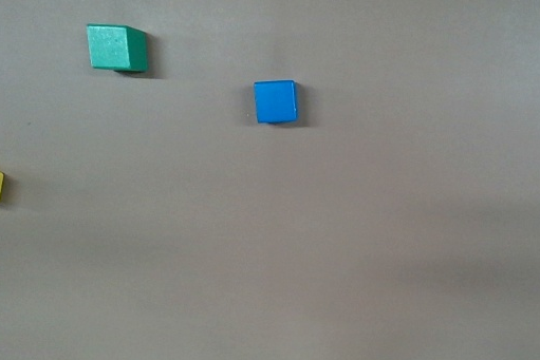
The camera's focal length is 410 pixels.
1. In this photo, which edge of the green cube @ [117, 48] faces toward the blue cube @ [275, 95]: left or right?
right
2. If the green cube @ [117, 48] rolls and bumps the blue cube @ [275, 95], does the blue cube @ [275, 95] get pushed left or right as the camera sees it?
right
